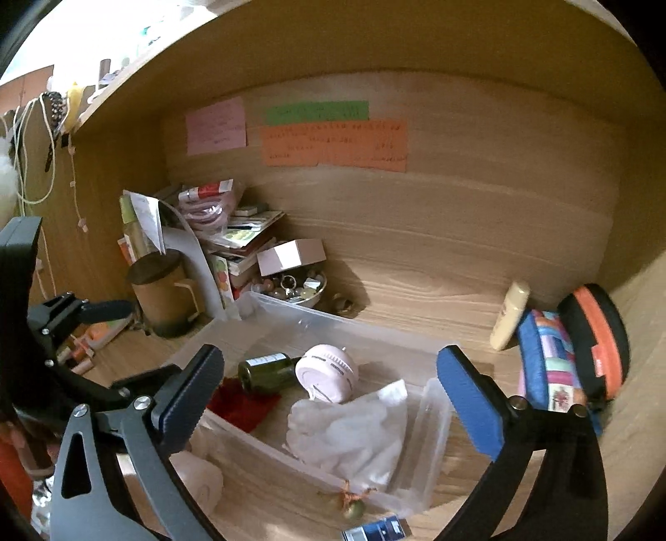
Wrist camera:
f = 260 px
estimated depth of the pink round case at (329, 377)	22.3 centimetres
the pink round case at (329, 377) → the dark bottle at (267, 373) length	6.7 centimetres
distance camera to the spot at pixel (386, 185)	30.5 centimetres
the dark bottle at (267, 373) depth from viewpoint	24.4 centimetres
the spot at pixel (371, 134) z distance from camera	27.9 centimetres
